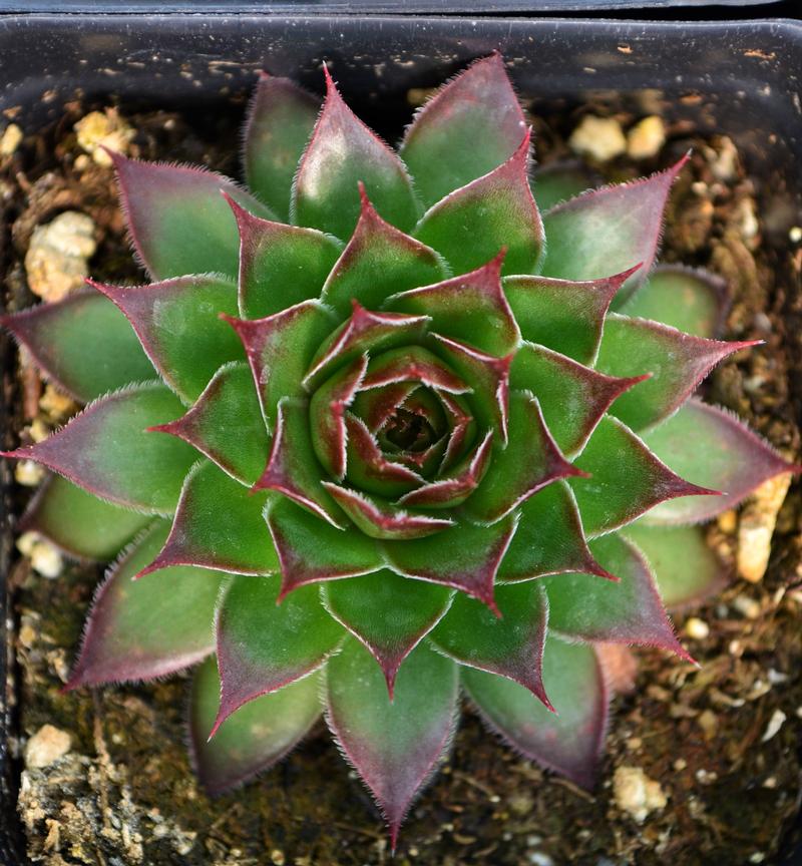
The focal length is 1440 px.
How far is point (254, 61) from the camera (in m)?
0.129
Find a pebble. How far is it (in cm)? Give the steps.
Pixel: (760, 527)
Endpoints: (744, 579), (775, 475)
Apparent span = √((775 - 744)² + (579 - 475)²) = 109 px
True span ≈ 1.0 cm
Distance from the camera = focal length × true span / apparent span = 1440 × 1.0 / 109 = 13.2 cm
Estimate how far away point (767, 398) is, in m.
0.139
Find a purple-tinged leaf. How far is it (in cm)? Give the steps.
Pixel: (394, 723)
Endpoints: (356, 640), (394, 849)
Apparent span = √((394 - 356)² + (849 - 640)²) = 212 px
True span ≈ 1.8 cm
Distance from the camera = focal length × true span / apparent span = 1440 × 1.8 / 212 = 12.2 cm
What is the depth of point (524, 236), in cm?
11.3
